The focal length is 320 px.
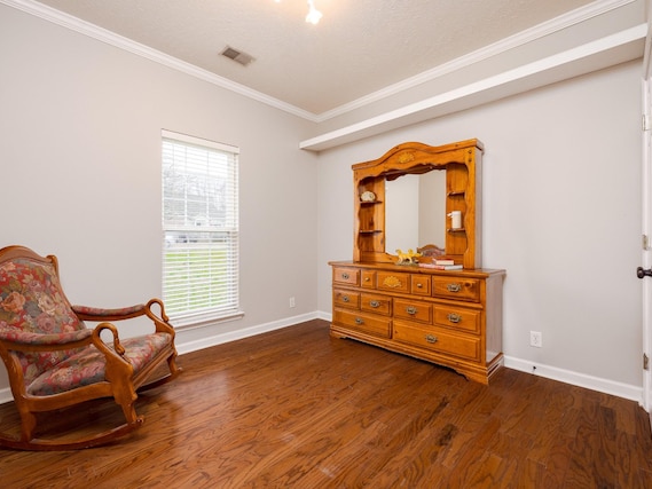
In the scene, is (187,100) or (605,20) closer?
(605,20)

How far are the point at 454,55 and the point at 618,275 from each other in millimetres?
2279

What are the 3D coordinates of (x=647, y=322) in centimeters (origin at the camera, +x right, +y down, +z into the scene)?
(195, 47, 200)

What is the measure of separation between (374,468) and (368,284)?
6.11ft

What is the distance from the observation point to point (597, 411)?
2.09 m

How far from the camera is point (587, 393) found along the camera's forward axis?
7.67ft

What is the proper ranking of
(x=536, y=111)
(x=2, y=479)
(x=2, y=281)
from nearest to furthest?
1. (x=2, y=479)
2. (x=2, y=281)
3. (x=536, y=111)

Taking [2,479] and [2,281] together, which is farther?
[2,281]

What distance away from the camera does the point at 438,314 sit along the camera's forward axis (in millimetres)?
2741

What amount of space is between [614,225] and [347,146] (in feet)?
8.99

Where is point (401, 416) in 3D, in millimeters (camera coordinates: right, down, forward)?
(474, 1087, 2024)

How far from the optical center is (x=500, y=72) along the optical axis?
2868mm

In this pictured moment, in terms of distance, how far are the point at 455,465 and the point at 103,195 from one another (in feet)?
10.1

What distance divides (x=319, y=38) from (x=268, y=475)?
311 cm

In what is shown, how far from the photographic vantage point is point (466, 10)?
95.2 inches

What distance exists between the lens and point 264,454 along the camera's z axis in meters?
1.66

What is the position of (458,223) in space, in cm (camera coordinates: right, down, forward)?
(122, -19, 298)

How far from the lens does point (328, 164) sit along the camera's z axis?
4316 millimetres

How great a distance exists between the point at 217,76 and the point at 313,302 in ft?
9.72

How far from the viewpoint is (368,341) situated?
10.7ft

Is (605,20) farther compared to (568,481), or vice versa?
(605,20)

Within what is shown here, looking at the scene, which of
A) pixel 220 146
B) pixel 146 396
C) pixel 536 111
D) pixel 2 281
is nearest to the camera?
pixel 2 281

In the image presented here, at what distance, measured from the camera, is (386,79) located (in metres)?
3.44
